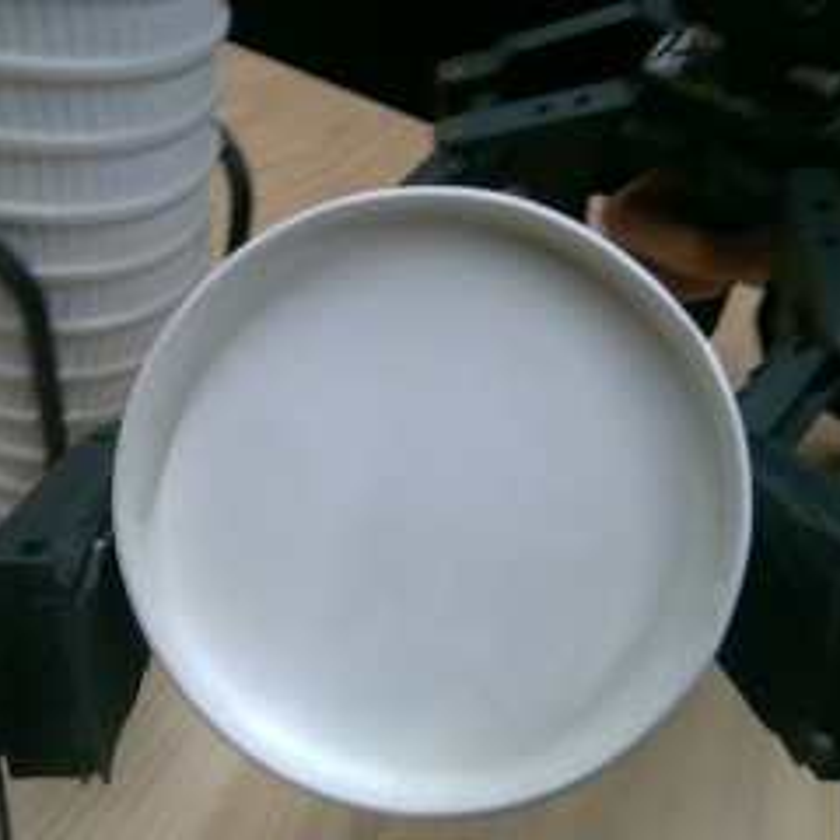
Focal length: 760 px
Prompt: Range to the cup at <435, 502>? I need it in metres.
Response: 0.073 metres.

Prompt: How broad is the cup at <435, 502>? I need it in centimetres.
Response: 5.7 centimetres.

